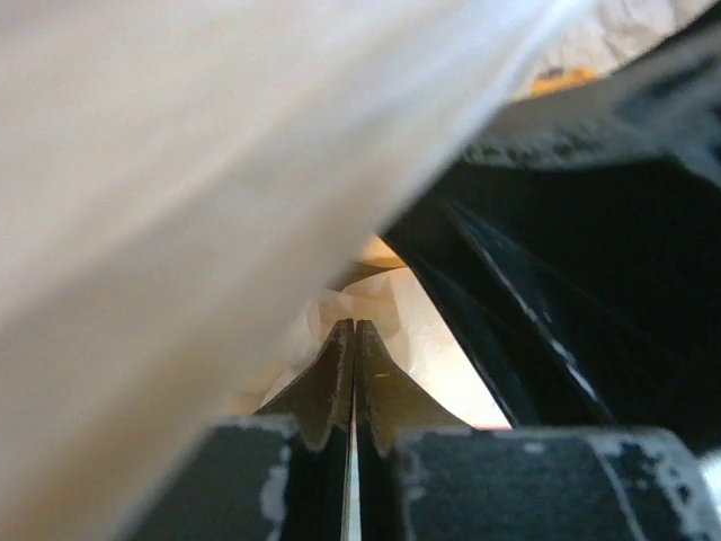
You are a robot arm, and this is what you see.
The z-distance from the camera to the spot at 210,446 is 3.4 cm.
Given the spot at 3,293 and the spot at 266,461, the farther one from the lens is the spot at 3,293.
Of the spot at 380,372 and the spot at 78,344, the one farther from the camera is the spot at 78,344.
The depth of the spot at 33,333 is 12.2 cm.
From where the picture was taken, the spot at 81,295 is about 12.5 cm away.
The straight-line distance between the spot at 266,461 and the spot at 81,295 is 11.3 cm.
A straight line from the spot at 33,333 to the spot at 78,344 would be 1.1 cm long.
